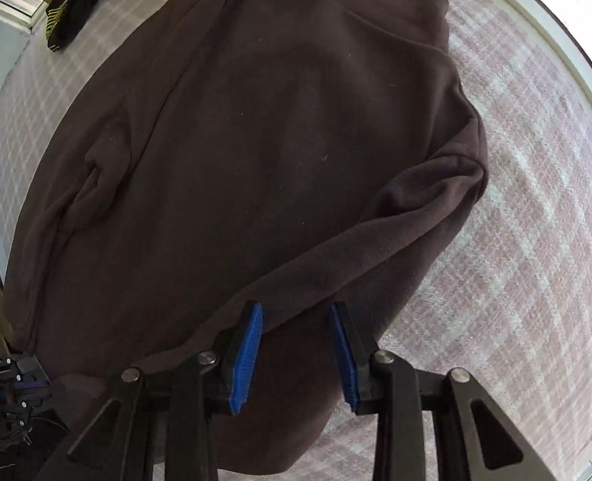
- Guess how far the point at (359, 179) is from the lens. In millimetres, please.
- 152 millimetres
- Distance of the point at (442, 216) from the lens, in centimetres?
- 13.1 centimetres
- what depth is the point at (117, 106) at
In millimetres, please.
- 164 millimetres
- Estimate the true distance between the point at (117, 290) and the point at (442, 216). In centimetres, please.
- 23.4 centimetres
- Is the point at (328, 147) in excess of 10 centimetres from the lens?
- Yes
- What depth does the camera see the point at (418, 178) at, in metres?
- 0.137 metres
